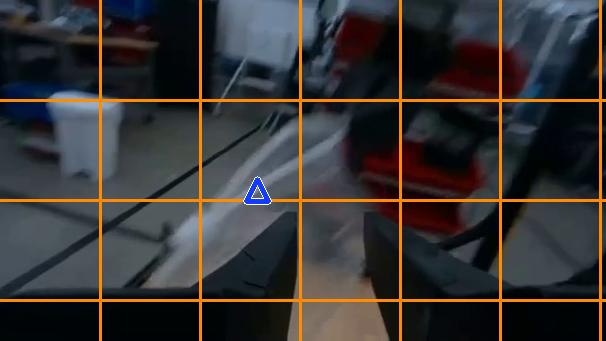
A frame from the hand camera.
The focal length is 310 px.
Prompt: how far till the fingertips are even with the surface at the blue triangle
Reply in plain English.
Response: Ignoring sideways offset, the surface at the blue triangle is ahead of the fingertips along the gripper's pointing direction by 4.1 centimetres.

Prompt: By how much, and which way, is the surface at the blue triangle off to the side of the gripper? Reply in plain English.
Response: The off-center distance of the surface at the blue triangle from the gripper centerline is 3.4 centimetres left.

